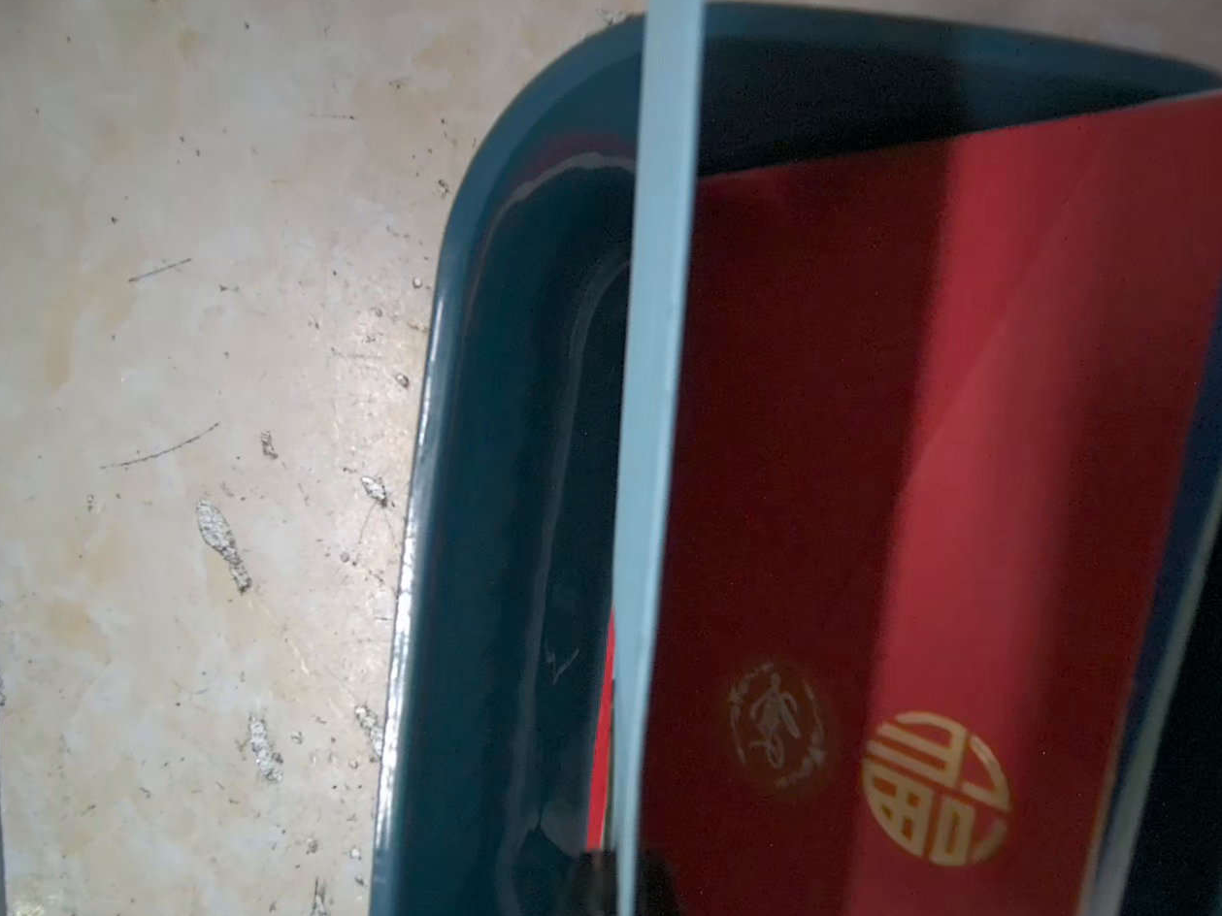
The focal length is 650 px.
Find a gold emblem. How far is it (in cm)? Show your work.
Pixel: (931, 790)
Edge pixels: (880, 824), (994, 755)
Apparent span = √((994 − 880)² + (824 − 755)²) = 133 px
Real span ≈ 2.3 cm
Depth = focal length × real span / apparent span = 650 × 2.3 / 133 = 11.2 cm
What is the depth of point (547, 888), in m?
0.200
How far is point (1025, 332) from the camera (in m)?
0.102
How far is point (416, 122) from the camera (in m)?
0.180
